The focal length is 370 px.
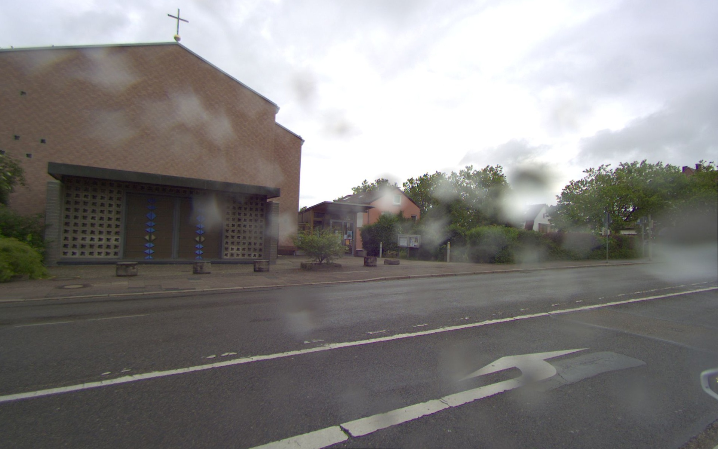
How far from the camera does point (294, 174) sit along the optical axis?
28.2 meters

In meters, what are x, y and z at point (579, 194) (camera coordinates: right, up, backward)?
(29.41, 4.31, -49.71)

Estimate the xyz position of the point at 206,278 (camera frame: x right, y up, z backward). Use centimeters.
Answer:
(-494, -158, -1173)

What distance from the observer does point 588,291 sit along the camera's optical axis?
377 inches

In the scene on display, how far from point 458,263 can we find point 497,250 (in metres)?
3.96

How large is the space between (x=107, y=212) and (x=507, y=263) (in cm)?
1966

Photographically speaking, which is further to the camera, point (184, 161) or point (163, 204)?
point (184, 161)

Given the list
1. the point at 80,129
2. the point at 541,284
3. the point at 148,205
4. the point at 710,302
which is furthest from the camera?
the point at 80,129

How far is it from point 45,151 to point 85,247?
19.8 feet

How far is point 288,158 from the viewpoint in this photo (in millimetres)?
27891

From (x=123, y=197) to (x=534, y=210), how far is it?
6847cm

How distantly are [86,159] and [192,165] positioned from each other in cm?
504

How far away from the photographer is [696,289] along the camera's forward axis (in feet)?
33.3

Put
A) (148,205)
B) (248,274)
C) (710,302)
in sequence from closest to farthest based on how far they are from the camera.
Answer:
1. (710,302)
2. (248,274)
3. (148,205)

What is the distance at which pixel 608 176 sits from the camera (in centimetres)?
5090

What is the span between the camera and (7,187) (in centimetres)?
1574

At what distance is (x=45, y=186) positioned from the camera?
14590mm

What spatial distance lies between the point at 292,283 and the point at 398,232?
53.0ft

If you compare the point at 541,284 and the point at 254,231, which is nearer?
the point at 541,284

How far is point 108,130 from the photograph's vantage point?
775 inches

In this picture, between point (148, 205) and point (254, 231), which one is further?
point (254, 231)

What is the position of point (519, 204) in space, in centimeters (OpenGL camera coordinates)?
(2020, 280, -4705)

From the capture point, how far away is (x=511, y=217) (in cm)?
4588
